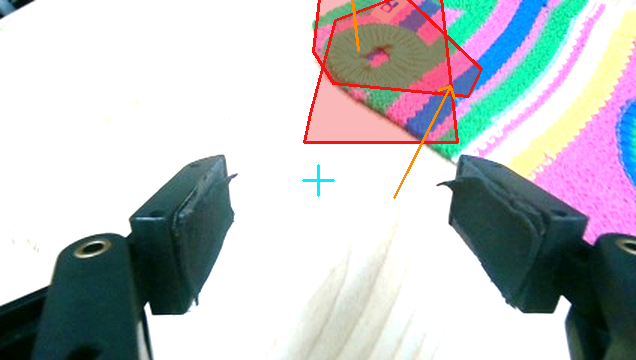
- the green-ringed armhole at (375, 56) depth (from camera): 20.9cm.
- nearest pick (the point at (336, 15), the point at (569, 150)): The point at (569, 150).
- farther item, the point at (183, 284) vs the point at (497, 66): The point at (497, 66).
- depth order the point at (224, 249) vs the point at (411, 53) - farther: The point at (411, 53).
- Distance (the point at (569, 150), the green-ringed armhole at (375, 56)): 12.0cm.
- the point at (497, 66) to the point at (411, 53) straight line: 5.2cm.
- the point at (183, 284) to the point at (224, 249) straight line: 8.5cm.
